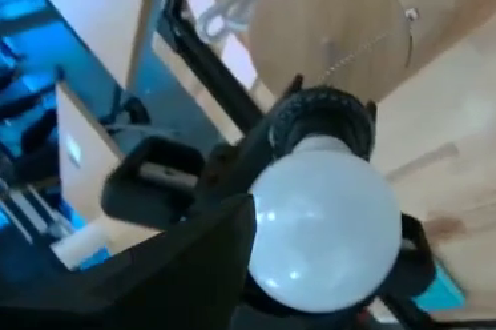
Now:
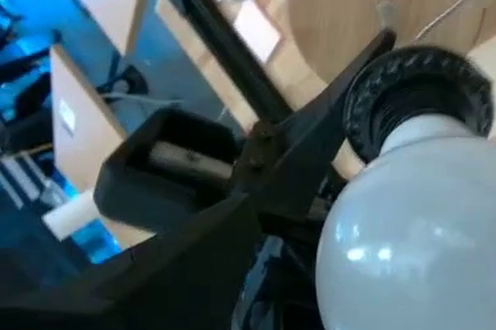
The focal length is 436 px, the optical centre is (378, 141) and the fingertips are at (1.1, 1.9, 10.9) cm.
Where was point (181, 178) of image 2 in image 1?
[163, 188]
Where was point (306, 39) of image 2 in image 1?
[266, 71]
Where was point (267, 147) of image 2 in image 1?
[222, 162]
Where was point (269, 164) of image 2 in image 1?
[222, 174]
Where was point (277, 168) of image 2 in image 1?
[228, 177]
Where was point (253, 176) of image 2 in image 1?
[210, 184]
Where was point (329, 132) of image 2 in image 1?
[265, 144]
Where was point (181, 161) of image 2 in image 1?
[160, 175]
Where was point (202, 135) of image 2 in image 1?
[180, 156]
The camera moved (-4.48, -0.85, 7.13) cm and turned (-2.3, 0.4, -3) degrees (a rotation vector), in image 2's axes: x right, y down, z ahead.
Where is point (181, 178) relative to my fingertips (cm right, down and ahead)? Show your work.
In image 1: (163, 188)
Lens distortion: small
Corrected for the turn = (163, 188) rotated by (2.3, -0.4, 3) degrees = (158, 159)
Parallax in x = 158 - 181 = -23 px
Pixels from centre = 158 - 378 = -220 px
Depth = (focal length * move right - pixels from centre * move ahead) / parallax = (436 * (-4.48) - (-220) * 7.13) / (-23) = (-1953.28 - (-1568.6)) / (-23) = -384.68 / (-23) = 16.7 cm
Right of the camera = (x - centre x) * depth / focal length = (181 - 378) * 16.7 / 436 = -7.5 cm
Down from the camera = (y - centre y) * depth / focal length = (178 - 141) * 16.7 / 436 = 1.4 cm
From the fingertips = (right, down, depth) - fingertips = (-7.5, 1.4, 16.7) - (1.1, 1.9, 10.9) = (-8.6, -0.5, 5.8) cm
Would closing now pinch that exact spot? no
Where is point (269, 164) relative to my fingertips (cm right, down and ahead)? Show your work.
In image 1: (222, 174)
Lens distortion: small
Corrected for the turn = (222, 174) rotated by (2.3, -0.4, 3) degrees = (218, 148)
Parallax in x = 218 - 269 = -51 px
Pixels from centre = 218 - 378 = -160 px
Depth = (focal length * move right - pixels from centre * move ahead) / parallax = (436 * (-4.48) - (-160) * 7.13) / (-51) = (-1953.28 - (-1140.8)) / (-51) = -812.48 / (-51) = 15.9 cm
Right of the camera = (x - centre x) * depth / focal length = (269 - 378) * 15.9 / 436 = -4.0 cm
Down from the camera = (y - centre y) * depth / focal length = (164 - 141) * 15.9 / 436 = 0.8 cm
From the fingertips = (right, down, depth) - fingertips = (-4.0, 0.8, 15.9) - (1.1, 1.9, 10.9) = (-5.1, -1.1, 5.0) cm
Would closing now pinch that exact spot? no
